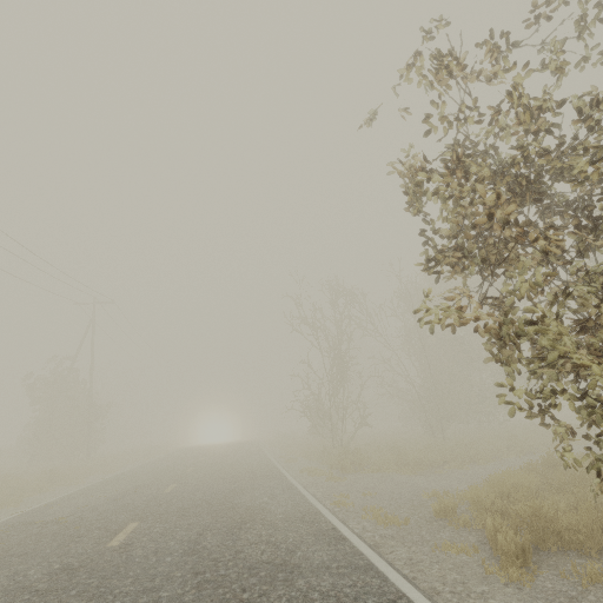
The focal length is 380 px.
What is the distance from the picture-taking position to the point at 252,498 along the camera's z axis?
9.08 m

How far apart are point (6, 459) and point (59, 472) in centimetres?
2022

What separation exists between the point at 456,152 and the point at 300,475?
12851 millimetres

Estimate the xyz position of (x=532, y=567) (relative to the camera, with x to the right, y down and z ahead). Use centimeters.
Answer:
(287, 328, 463)

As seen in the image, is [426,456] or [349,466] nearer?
[349,466]

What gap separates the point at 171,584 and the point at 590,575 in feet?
15.4

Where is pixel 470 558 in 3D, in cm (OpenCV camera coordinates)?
(228, 345, 505)

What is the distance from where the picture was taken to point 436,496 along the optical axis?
28.3ft

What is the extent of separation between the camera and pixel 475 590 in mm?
4175

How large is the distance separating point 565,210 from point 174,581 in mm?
6267

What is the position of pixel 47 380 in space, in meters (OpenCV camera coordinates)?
(-18.26, 5.74, 28.02)

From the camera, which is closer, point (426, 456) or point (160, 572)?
point (160, 572)

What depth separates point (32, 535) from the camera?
287 inches

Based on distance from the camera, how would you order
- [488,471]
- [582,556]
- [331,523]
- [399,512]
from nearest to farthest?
[582,556]
[331,523]
[399,512]
[488,471]

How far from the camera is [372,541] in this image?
5.97 metres

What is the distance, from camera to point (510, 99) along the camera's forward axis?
9.95ft

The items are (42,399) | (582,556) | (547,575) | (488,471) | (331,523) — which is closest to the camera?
(547,575)

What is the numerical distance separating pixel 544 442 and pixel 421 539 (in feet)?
52.2

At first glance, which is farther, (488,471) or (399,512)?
(488,471)

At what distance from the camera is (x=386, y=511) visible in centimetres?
742

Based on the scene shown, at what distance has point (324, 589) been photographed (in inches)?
159
